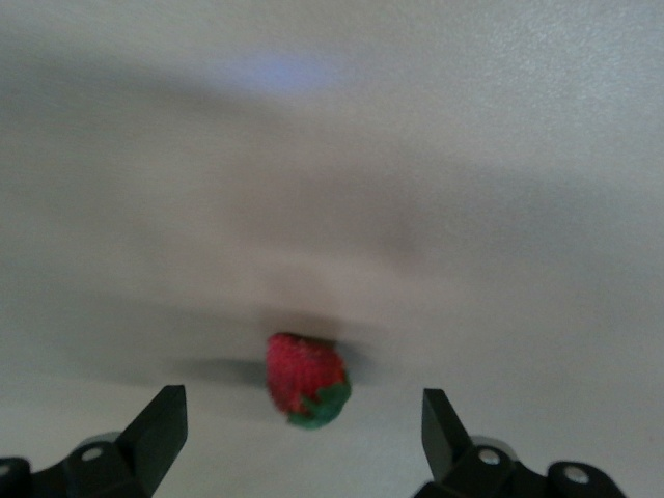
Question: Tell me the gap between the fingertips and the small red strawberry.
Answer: Roughly 1.3 centimetres.

